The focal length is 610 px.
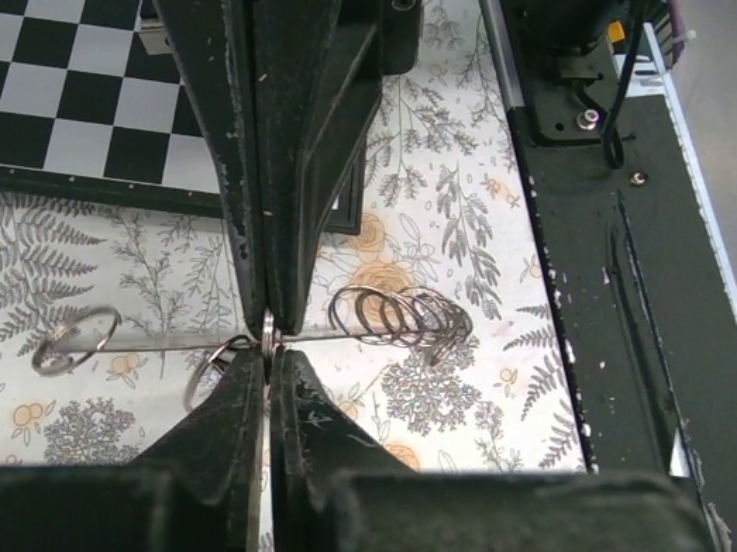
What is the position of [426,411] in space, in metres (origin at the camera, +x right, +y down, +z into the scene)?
(0.033, 0.081, 0.368)

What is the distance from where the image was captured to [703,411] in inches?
15.94

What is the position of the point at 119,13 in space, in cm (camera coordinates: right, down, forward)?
(-16.4, -17.4, 38.2)

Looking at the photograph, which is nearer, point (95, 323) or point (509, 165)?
point (95, 323)

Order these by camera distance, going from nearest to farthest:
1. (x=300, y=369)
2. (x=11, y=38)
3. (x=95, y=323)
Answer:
1. (x=300, y=369)
2. (x=95, y=323)
3. (x=11, y=38)

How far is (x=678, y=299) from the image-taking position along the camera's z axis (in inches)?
16.78

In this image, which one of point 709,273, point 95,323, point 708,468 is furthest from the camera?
point 709,273

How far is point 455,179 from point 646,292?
144mm

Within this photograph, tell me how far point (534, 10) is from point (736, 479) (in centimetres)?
33.1

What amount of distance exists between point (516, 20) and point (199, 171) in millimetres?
261

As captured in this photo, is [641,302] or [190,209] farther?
[641,302]

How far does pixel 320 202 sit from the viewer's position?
0.152 metres

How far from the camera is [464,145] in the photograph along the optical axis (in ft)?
1.418

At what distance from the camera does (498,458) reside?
369 millimetres

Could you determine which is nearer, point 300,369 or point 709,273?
point 300,369

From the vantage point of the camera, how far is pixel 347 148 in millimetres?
162

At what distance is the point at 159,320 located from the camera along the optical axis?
348 mm

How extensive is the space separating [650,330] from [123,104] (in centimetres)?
36.6

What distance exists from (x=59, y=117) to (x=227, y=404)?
32.4 centimetres

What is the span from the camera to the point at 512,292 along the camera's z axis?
40.5cm

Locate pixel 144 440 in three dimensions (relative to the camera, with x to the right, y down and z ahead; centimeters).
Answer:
(-12.6, 9.3, 32.6)

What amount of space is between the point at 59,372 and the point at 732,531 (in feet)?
1.328

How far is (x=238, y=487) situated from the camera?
0.065 metres
